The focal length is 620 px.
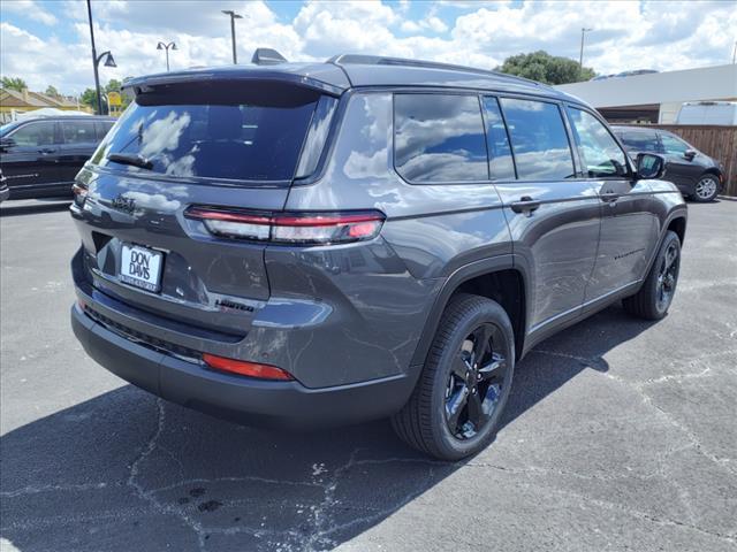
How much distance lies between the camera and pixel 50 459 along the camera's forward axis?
3.08 meters

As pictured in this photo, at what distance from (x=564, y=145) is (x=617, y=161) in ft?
2.58

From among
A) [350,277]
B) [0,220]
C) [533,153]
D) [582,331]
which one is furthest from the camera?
[0,220]

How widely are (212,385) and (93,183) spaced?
1.23m

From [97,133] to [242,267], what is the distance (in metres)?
11.6

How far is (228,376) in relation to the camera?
2.33 meters

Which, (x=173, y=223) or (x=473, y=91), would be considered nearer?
(x=173, y=223)

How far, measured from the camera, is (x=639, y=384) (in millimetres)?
3949

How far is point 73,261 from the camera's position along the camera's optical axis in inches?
128

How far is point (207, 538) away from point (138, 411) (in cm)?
131

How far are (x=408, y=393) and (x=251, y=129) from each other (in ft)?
4.14

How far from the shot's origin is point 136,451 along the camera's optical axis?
316 centimetres

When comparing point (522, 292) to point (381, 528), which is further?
point (522, 292)

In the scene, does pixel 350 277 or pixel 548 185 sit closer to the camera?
pixel 350 277

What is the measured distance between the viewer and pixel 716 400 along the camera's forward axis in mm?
3721

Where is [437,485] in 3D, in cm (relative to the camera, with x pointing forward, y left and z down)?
(285, -32, 97)

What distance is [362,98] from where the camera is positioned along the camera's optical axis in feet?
8.04

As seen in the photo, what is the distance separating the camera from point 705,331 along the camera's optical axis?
4.98 meters

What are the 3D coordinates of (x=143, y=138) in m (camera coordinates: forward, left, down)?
(2.83, 1.03, -0.63)

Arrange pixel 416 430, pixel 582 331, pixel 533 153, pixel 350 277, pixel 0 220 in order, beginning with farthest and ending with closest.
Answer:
pixel 0 220 → pixel 582 331 → pixel 533 153 → pixel 416 430 → pixel 350 277

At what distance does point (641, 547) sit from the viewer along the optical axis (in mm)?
2426

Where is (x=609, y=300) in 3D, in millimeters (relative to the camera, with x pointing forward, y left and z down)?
(4348, -1701, 175)

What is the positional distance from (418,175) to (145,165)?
118cm
